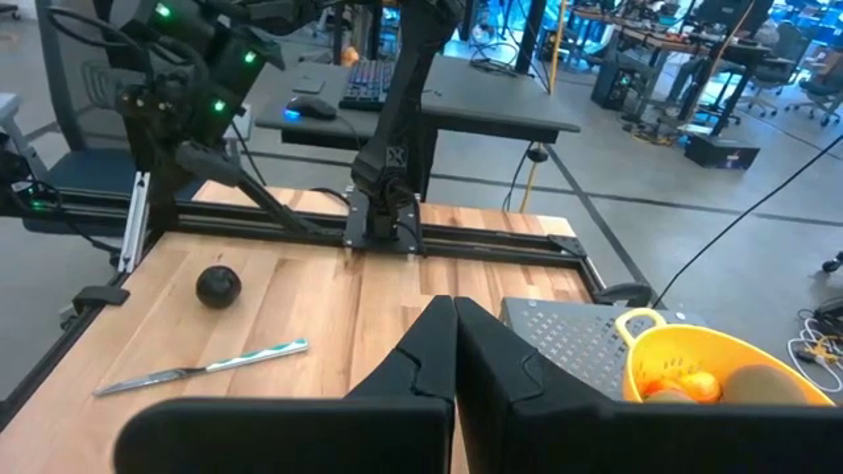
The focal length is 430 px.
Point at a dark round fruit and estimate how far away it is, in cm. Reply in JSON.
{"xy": [216, 286], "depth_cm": 57.3}
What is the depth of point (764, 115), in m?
5.249
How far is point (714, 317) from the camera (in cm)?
211.1
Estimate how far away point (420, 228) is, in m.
0.778
